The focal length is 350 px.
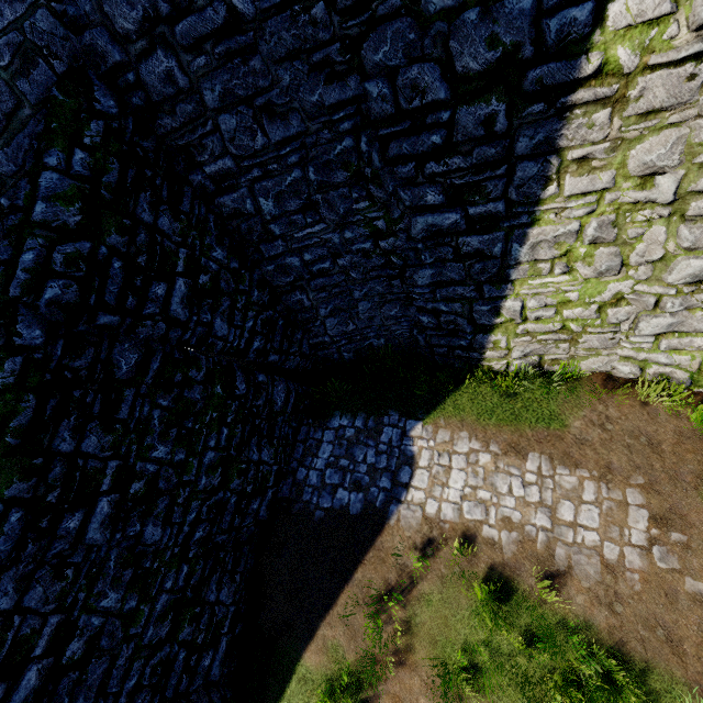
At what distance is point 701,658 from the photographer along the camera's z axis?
4.76m

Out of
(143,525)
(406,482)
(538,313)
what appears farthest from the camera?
(406,482)

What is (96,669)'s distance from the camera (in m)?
4.63

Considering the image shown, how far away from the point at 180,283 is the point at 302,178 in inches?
96.4

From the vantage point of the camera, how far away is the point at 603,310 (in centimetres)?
581

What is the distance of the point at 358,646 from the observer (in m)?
5.70

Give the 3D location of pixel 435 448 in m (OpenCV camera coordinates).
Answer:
(1.67, 1.94, 7.00)

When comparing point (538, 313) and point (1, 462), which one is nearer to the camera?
point (1, 462)

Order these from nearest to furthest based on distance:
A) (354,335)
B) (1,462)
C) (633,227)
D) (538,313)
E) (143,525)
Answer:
(1,462) < (633,227) < (143,525) < (538,313) < (354,335)

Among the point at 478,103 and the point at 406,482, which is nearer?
the point at 478,103

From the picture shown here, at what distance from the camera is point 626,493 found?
5.79 m

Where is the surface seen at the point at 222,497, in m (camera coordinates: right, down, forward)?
(-2.30, 2.59, 6.26)

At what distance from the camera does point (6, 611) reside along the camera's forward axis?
393cm

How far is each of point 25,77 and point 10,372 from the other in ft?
11.1

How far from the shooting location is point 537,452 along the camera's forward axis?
21.2 feet

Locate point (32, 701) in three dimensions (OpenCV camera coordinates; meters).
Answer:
(-3.70, 4.06, 4.07)

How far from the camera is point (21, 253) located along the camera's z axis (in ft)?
13.1

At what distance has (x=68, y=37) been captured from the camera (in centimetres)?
438

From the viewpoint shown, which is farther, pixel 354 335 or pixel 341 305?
pixel 354 335

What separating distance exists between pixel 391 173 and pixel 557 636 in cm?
727

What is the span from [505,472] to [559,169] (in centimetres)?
495

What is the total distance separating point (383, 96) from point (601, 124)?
98.2 inches

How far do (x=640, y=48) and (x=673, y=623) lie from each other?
282 inches
